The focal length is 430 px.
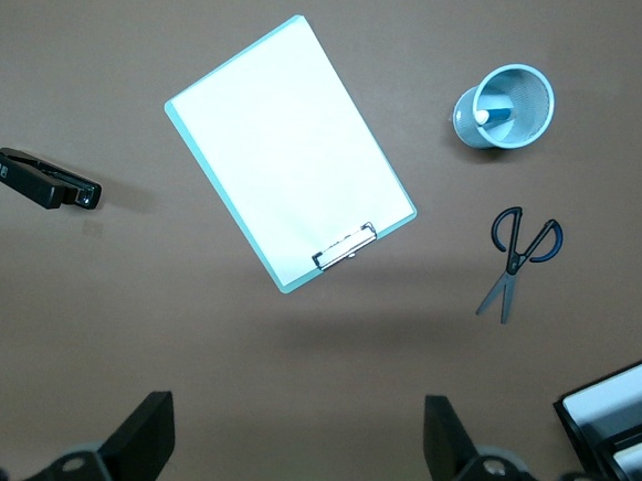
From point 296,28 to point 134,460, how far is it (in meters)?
0.56

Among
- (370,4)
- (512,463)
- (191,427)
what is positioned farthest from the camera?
(191,427)

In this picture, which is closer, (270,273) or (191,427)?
(270,273)

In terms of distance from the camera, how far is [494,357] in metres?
0.60

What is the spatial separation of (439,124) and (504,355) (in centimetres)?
34.1

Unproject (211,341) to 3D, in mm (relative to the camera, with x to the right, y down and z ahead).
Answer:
(-160, 149, 628)

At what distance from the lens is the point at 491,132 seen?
0.56 m

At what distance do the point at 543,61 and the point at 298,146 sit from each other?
33.7 centimetres

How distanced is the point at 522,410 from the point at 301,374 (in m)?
0.33

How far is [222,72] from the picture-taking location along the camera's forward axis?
0.58 meters

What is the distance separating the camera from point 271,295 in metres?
0.61

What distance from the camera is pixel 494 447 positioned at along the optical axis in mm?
622

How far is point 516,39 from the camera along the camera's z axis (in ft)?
1.80

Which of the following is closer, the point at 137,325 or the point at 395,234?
the point at 395,234

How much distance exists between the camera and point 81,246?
2.038 ft

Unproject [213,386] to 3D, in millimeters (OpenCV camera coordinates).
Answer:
(-160, 219, 637)

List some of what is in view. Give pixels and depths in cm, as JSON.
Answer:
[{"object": "clipboard", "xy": [287, 148], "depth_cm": 58.4}]

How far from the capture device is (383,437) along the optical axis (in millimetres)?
631
